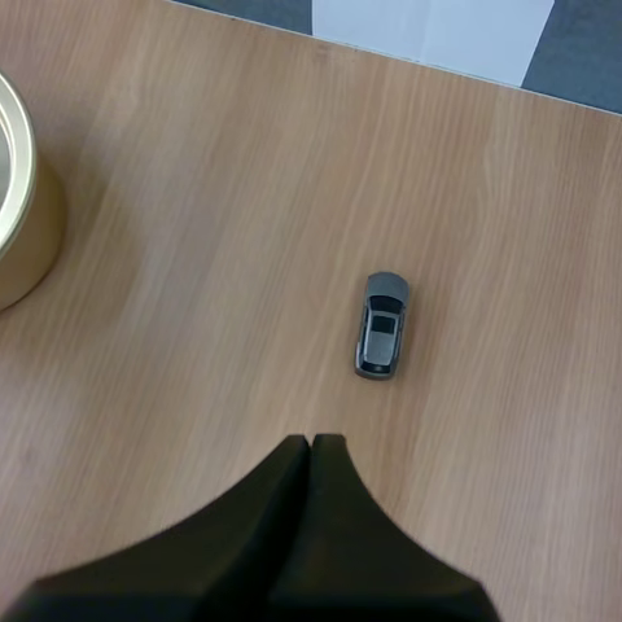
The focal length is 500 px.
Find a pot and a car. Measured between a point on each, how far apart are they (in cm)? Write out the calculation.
Pot: at (9, 204), depth ≈ 25.8 cm
Car: at (384, 303), depth ≈ 30.8 cm
Offset across the image ≈ 20.2 cm
Depth offset = 30.8 - 25.8 = 5.0 cm
Distance = √(offset across the image² + depth offset²) = √(20.2² + 5.0²) = 20.8 cm
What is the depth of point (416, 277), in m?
0.33
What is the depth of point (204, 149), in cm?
34.3
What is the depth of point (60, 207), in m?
0.32
